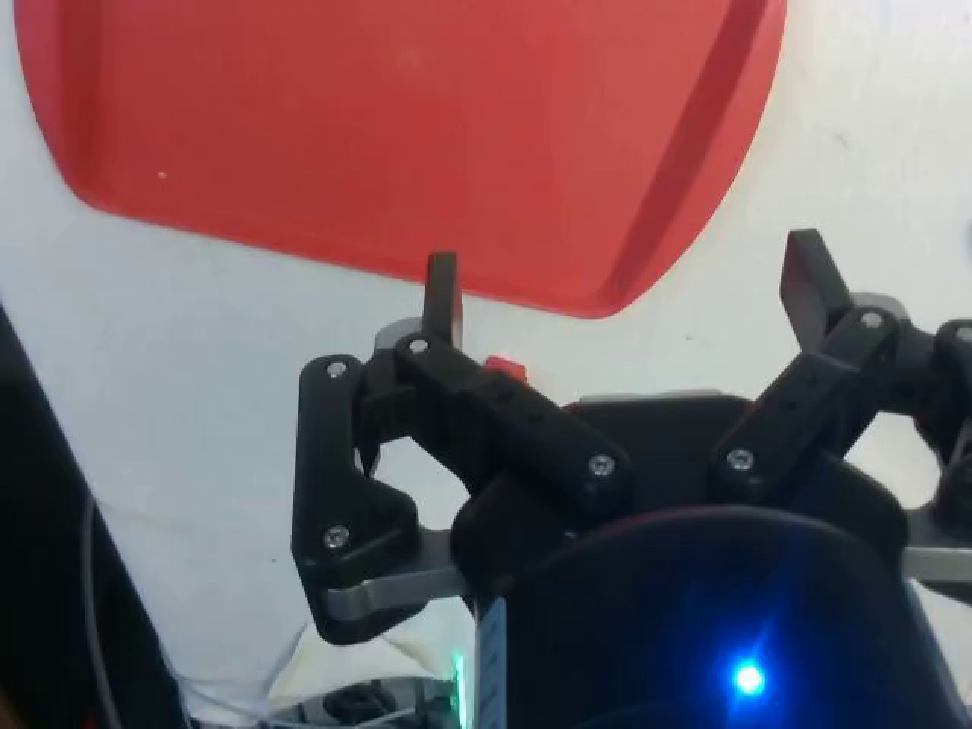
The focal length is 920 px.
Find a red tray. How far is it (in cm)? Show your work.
Pixel: (555, 140)
Edges: (55, 157), (741, 157)
Size in pixels = 741 − 55 = 686 px
Actual size ≈ 38.6 cm
Distance from the camera = focal length × actual size ÷ size in pixels = 920 × 38.6 ÷ 686 = 51.8 cm
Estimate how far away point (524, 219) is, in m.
0.58
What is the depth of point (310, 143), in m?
0.54
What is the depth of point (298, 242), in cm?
57.7
